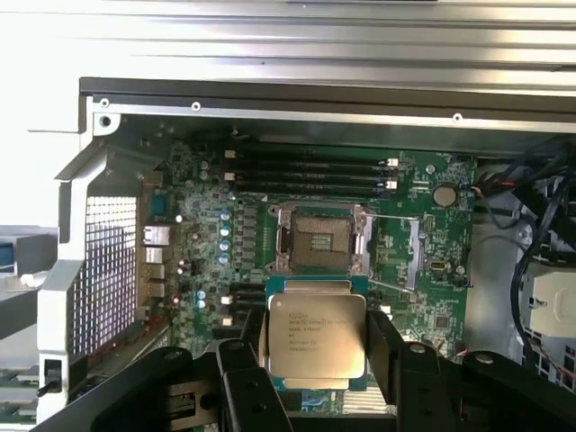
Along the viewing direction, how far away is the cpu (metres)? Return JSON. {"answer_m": 0.140}
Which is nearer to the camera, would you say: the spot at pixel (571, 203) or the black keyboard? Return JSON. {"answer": null}
